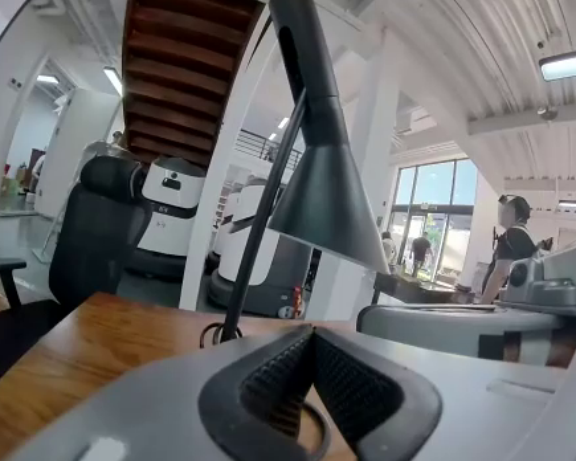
Measured from the camera, the point at x=433, y=256 is five hundred thirty-two centimetres away.
The point at x=442, y=296 sits deeper in the scene than the point at x=314, y=82, by one hundred six centimetres.
The vector from the point at x=458, y=248 to the point at x=405, y=149 has a length of four hundred eleven centimetres.
The point at x=314, y=82 and the point at x=187, y=66 sit about two hundred forty-three centimetres from each other.
Going straight from the point at x=442, y=296 to the point at x=433, y=256 covers five hundred thirty-six centimetres.
